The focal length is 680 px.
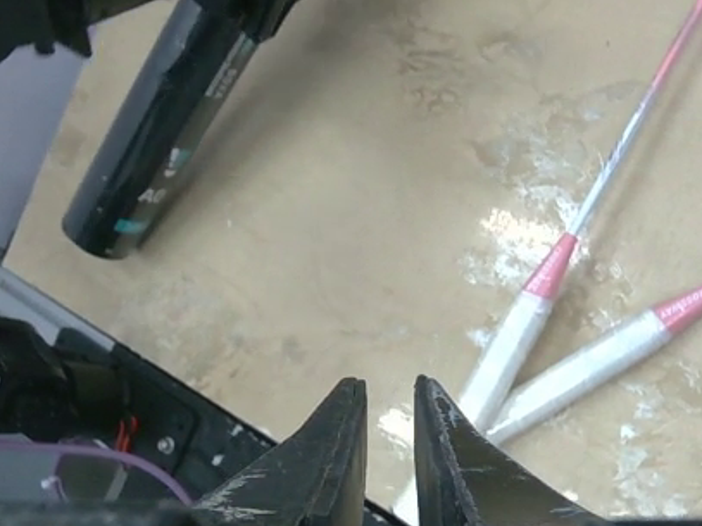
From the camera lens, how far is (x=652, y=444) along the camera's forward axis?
0.393 metres

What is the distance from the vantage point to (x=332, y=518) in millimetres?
75

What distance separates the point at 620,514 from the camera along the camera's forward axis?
1.289ft

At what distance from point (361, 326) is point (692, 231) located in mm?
240

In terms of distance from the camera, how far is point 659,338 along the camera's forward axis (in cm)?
38.7

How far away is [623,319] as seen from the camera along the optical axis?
417 mm

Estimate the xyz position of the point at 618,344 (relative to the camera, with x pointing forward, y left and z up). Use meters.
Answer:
(0.395, -0.161, -0.049)

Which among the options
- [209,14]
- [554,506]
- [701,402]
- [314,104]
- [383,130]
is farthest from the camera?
[314,104]

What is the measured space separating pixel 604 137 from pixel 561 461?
21.6 centimetres

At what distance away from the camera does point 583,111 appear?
1.516ft

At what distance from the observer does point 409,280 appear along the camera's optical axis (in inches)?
19.78

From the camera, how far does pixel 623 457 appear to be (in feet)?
1.309

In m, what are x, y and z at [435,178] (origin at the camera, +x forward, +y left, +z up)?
(0.511, -0.064, 0.063)

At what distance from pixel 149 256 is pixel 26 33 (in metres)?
0.320

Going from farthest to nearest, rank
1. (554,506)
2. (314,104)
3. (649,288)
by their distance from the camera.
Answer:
(314,104), (649,288), (554,506)

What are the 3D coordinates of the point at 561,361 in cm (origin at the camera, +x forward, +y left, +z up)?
(41.5, -13.2, -6.2)

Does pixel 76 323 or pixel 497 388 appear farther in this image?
pixel 76 323

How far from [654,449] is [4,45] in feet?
1.365

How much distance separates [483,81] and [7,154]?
54.1cm

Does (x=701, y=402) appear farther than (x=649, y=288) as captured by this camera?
No

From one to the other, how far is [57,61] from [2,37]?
1.536 feet

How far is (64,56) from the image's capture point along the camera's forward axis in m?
0.777

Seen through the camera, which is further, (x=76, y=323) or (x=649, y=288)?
(x=76, y=323)
